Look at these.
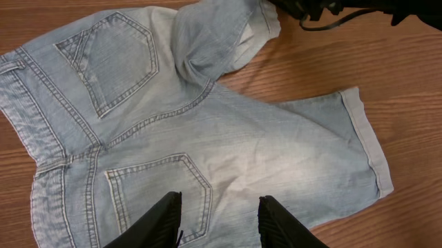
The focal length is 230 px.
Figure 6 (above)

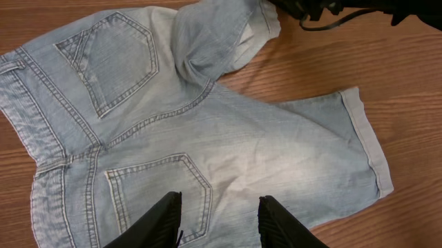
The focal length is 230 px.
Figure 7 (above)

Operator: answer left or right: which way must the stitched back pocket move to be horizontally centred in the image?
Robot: Right.
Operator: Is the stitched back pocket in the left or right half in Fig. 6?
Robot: Left.
